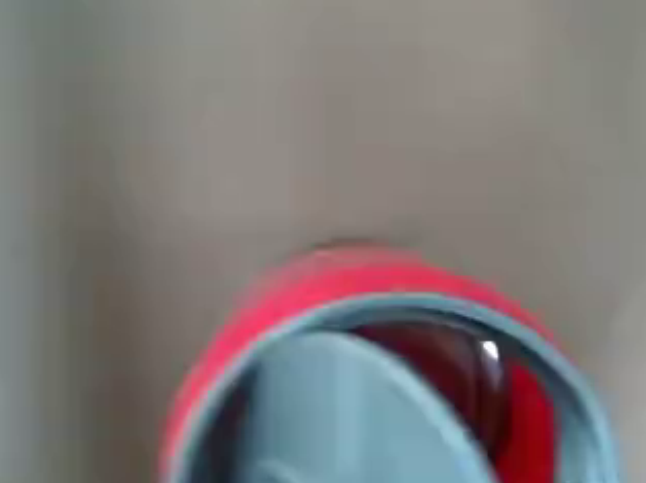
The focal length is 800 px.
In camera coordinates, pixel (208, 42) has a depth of 479 mm.
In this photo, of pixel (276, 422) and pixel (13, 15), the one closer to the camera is pixel (276, 422).
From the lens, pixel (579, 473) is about 286 mm away.
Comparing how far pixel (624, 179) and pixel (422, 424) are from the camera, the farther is pixel (624, 179).
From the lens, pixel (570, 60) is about 484 mm away.
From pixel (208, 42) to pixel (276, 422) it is 293 mm.
